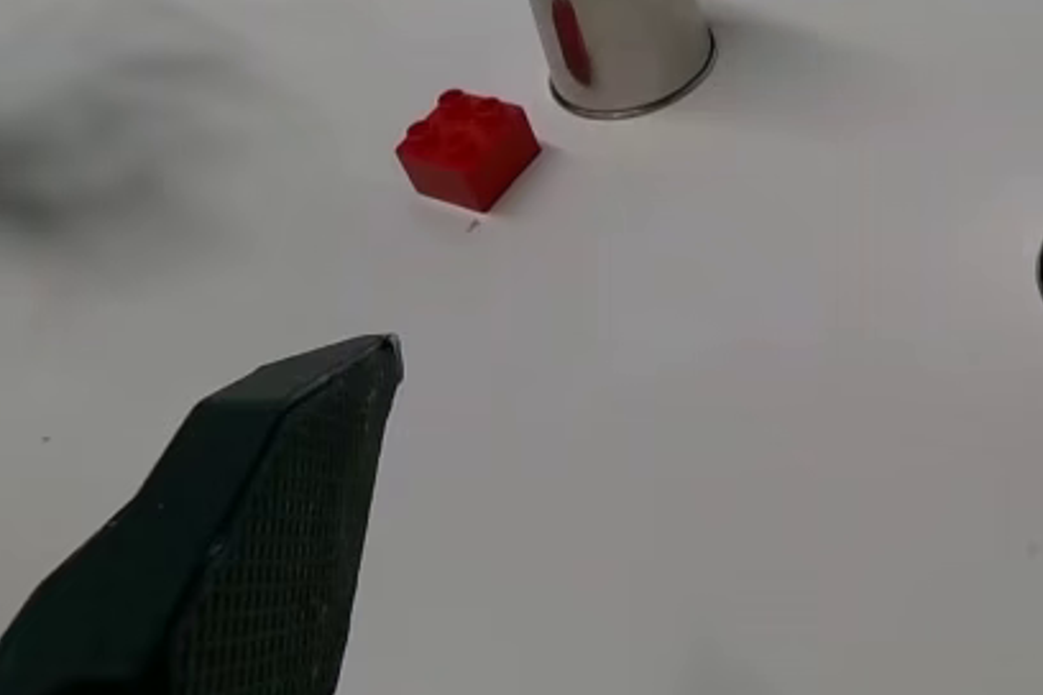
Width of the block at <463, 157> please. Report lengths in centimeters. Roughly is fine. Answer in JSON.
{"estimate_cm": 4}

